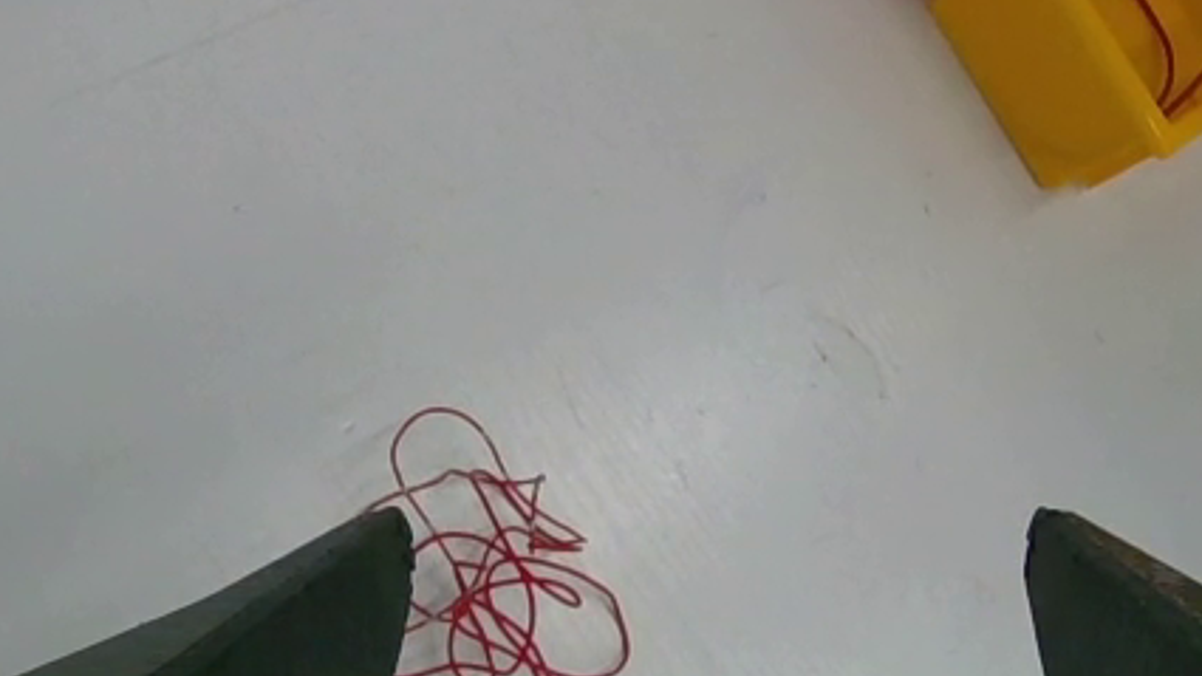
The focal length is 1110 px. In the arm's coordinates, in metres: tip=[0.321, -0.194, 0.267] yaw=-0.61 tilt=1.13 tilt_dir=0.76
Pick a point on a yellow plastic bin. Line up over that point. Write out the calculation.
Yellow plastic bin: pixel (1056, 43)
Where the gripper would land: (443, 599)
Offset right in the picture ≈ 0.223 m
Offset up in the picture ≈ 0.220 m
Picture right, in the arm's axes = (cos(yaw), sin(yaw)) = (cos(-0.61), sin(-0.61)) = (0.820, -0.573)
Picture up, in the arm's axes = (-sin(yaw), cos(yaw)) = (0.573, 0.820)
Move = offset right × picture right + offset up × picture up = 0.223 × (0.820, -0.573) + 0.220 × (0.573, 0.820) = (0.309, 0.053) m
New position = tip + move = (0.321, -0.194) + (0.309, 0.053) = (0.630, -0.141) m
Length of the move = √(0.309² + 0.053²) = 0.314 m
Lined up before the move (within 0.02 m)? 0.314 ≥ 0.02, so no
